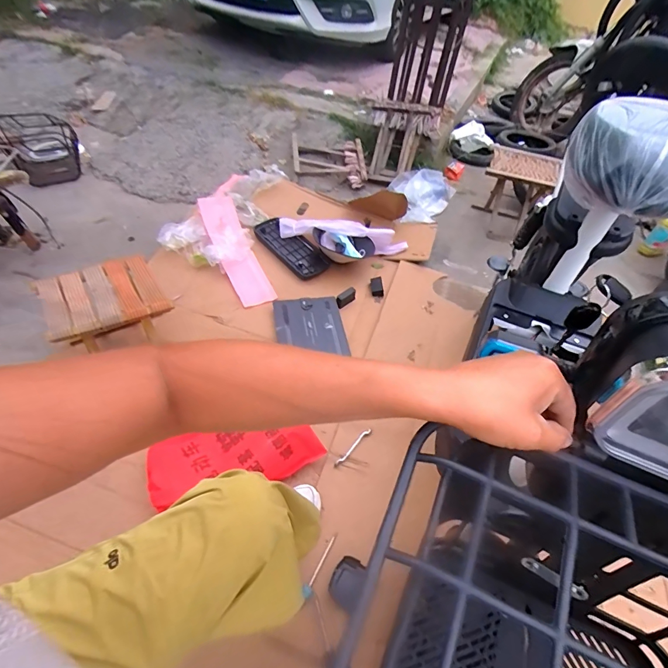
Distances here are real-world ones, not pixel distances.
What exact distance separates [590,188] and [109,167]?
194.6 cm

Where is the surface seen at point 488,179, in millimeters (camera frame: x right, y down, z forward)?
(854, -851, 2137)

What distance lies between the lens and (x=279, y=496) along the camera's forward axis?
465 millimetres

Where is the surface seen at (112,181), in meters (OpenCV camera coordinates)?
(-1.014, -0.699, 1.769)

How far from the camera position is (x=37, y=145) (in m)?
1.815

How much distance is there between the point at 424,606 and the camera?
56.5cm

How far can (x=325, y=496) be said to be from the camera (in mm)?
926

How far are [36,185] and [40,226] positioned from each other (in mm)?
568

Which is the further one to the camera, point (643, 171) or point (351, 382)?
point (643, 171)

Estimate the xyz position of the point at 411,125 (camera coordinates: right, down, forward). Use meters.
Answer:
(0.384, -1.034, 1.920)

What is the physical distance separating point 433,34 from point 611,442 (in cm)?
237.4

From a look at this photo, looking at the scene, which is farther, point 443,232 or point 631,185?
point 443,232

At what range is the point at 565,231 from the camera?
805 mm

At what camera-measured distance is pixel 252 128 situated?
7.084ft

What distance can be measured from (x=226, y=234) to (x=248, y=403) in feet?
4.083

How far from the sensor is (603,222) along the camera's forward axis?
0.749 metres

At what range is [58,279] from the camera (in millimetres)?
1078

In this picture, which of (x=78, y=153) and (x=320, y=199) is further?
(x=78, y=153)

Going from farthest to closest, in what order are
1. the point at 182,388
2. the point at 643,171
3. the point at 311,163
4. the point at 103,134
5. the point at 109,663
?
the point at 103,134, the point at 311,163, the point at 643,171, the point at 109,663, the point at 182,388

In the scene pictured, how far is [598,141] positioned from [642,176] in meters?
0.102

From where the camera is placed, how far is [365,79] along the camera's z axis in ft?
8.063

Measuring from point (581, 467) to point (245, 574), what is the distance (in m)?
0.354

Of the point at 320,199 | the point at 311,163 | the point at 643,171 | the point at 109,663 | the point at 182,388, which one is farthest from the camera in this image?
the point at 311,163
